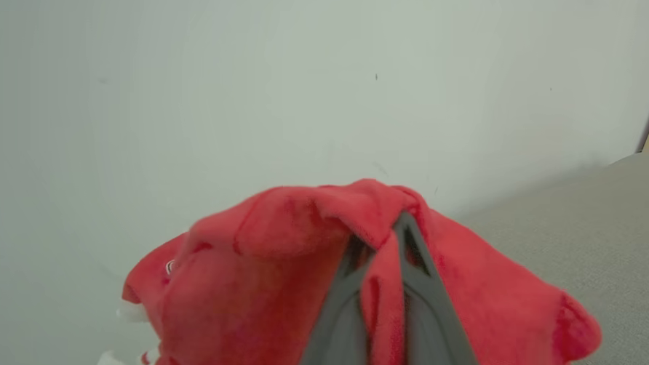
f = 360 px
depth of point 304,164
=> ~0.543 m
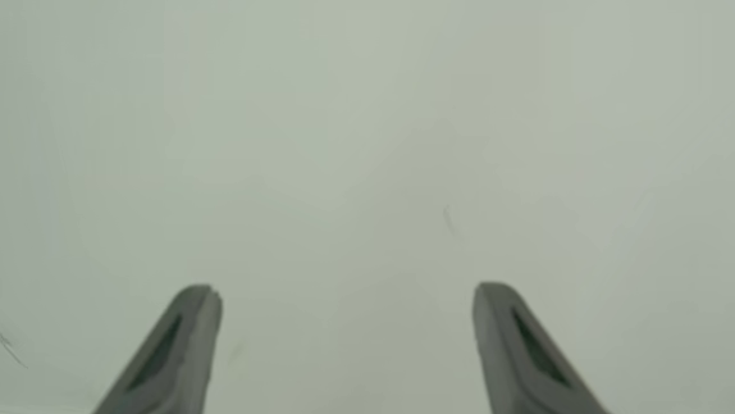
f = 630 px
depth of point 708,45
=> ~0.529 m
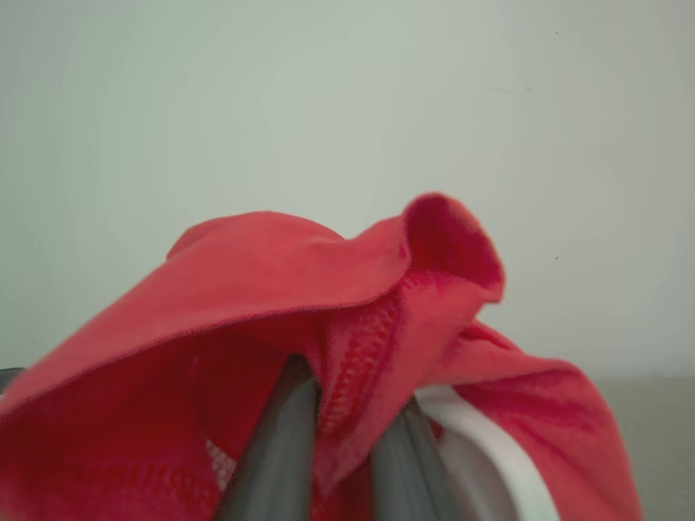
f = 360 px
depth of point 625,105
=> ~0.680 m
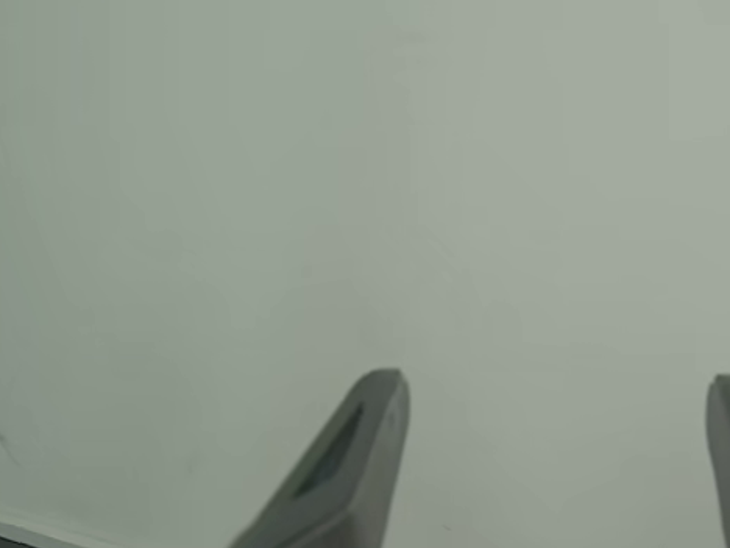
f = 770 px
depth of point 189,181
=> ~0.675 m
